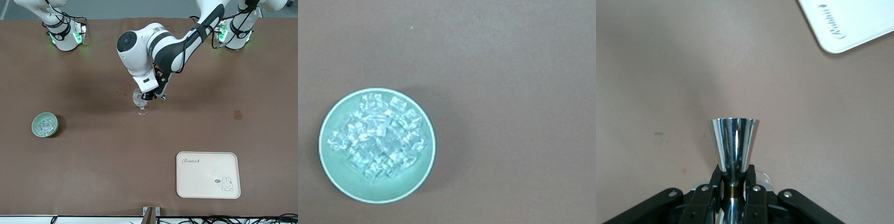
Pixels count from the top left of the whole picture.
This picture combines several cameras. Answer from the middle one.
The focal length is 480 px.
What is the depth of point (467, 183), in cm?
60.8
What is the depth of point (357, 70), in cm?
58.4
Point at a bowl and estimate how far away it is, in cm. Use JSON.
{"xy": [332, 167], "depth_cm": 56.7}
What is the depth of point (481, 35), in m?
0.571
